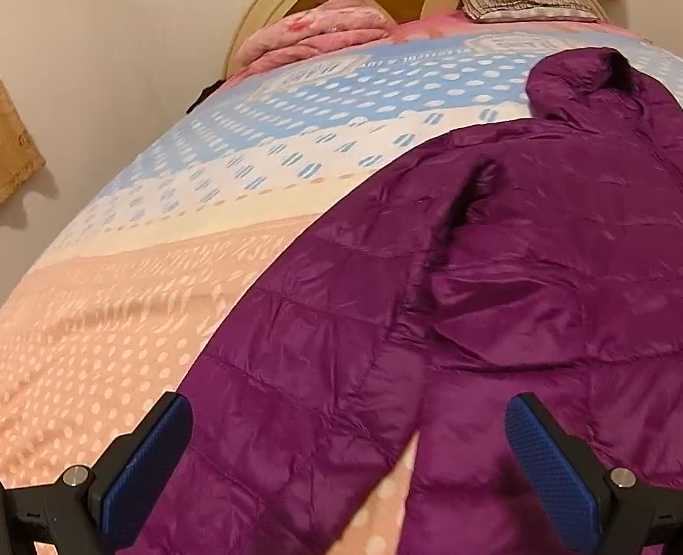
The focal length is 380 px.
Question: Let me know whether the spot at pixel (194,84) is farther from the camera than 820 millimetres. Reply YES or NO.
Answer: YES

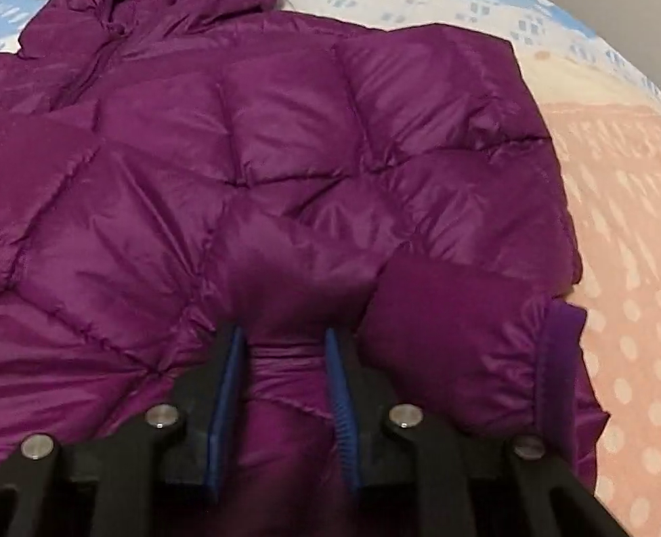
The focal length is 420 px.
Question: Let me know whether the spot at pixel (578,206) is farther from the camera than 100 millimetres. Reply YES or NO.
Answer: YES

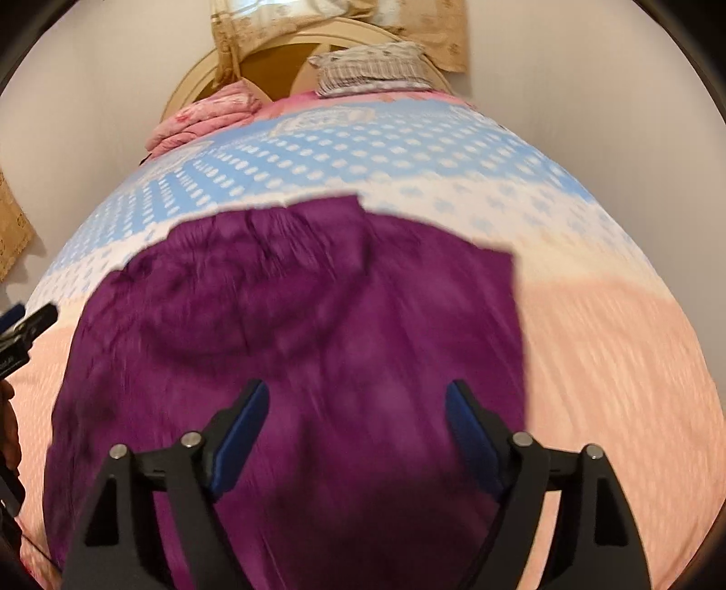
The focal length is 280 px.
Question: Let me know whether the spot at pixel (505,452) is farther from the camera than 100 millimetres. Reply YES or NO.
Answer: NO

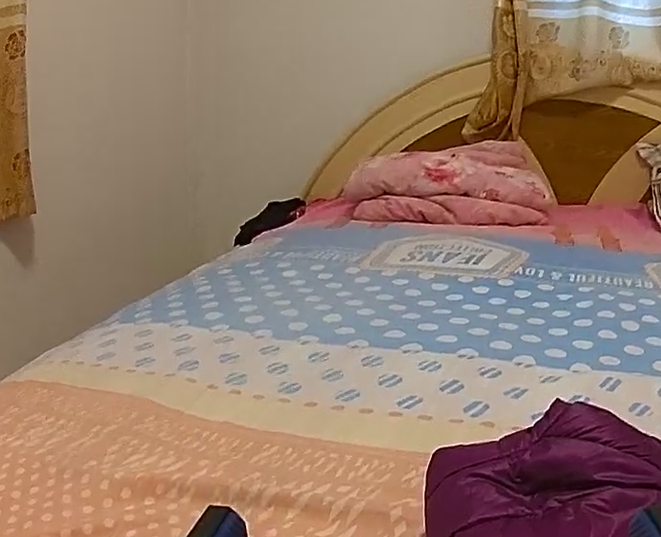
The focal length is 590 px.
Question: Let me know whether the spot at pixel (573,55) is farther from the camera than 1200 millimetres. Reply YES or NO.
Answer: YES

